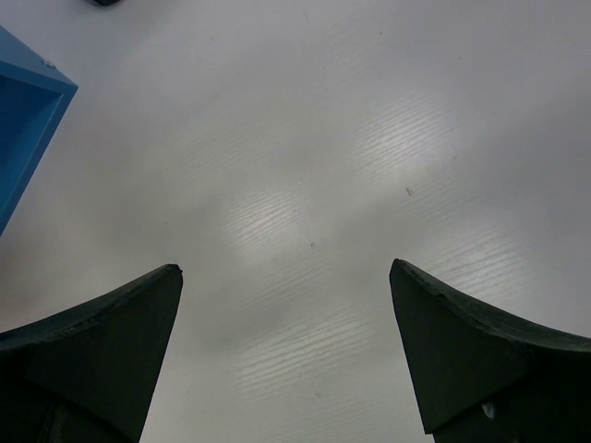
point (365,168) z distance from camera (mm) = 301
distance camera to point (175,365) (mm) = 354
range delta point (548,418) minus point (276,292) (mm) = -266
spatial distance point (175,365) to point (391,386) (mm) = 203
